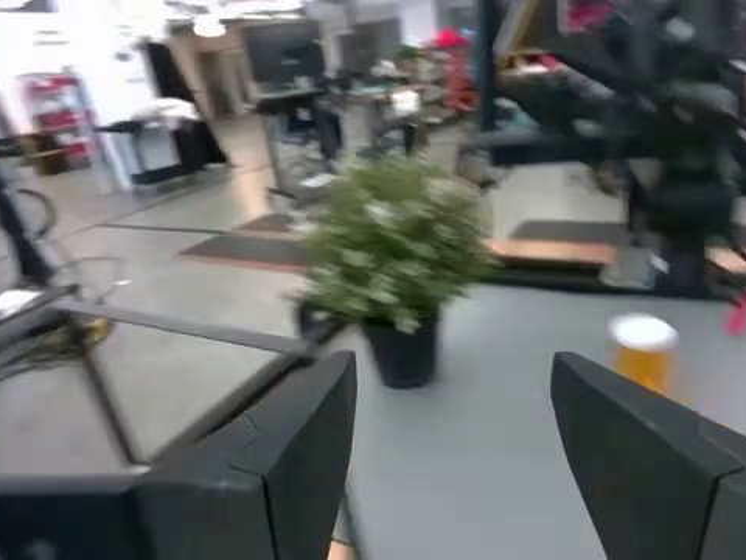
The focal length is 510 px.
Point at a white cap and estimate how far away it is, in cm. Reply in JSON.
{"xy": [642, 333], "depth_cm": 40.6}
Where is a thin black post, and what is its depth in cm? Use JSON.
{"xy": [487, 59], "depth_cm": 87.9}
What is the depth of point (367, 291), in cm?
39.5
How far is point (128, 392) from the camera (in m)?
2.028
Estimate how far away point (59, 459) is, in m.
1.732
